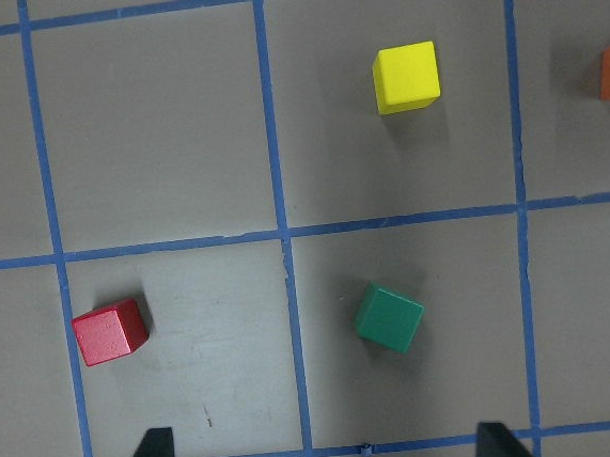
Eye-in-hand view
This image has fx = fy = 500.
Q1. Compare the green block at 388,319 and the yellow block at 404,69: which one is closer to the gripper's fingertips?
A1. The green block

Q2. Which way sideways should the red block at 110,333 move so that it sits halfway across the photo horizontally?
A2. Right

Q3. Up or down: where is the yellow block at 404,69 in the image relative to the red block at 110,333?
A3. Up

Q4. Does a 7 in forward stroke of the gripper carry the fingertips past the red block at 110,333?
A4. No

